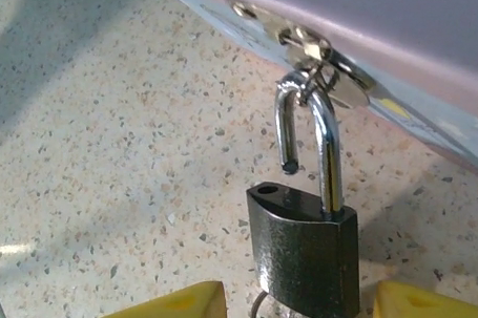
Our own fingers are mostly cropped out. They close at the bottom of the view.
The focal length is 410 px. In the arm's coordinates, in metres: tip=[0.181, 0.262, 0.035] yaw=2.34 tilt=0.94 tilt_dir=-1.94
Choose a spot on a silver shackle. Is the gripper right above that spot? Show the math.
Silver shackle: pixel (299, 87)
Where the gripper would land: (306, 302)
Gap right in the picture ≈ 0.012 m
Gap up in the picture ≈ 0.043 m
Picture right, in the arm's axes = (cos(yaw), sin(yaw)) = (cos(2.34), sin(2.34)) = (-0.696, 0.718)
Picture up, in the arm's axes = (-sin(yaw), cos(yaw)) = (-0.718, -0.696)
Move = gap right × picture right + gap up × picture up = 0.012 × (-0.696, 0.718) + 0.043 × (-0.718, -0.696) = (-0.039, -0.021) m
New position = tip + move = (0.181, 0.262) + (-0.039, -0.021) = (0.142, 0.241) m
Distance to move = √((-0.039)² + (-0.021)²) = 0.044 m
Lined up (within 0.02 m)? 0.044 ≥ 0.02, so no
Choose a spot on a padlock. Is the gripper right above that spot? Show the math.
Padlock: pixel (305, 232)
Where the gripper would land: (306, 302)
Gap right in the picture ≈ 0.005 m
Gap up in the picture ≈ 0.015 m
Picture right, in the arm's axes = (cos(yaw), sin(yaw)) = (cos(2.34), sin(2.34)) = (-0.696, 0.718)
Picture up, in the arm's axes = (-sin(yaw), cos(yaw)) = (-0.718, -0.696)
Move = gap right × picture right + gap up × picture up = 0.005 × (-0.696, 0.718) + 0.015 × (-0.718, -0.696) = (-0.014, -0.007) m
New position = tip + move = (0.181, 0.262) + (-0.014, -0.007) = (0.167, 0.255) m
Distance to move = √((-0.014)² + (-0.007)²) = 0.016 m
Lined up (within 0.02 m)? 0.016 < 0.02, so yes
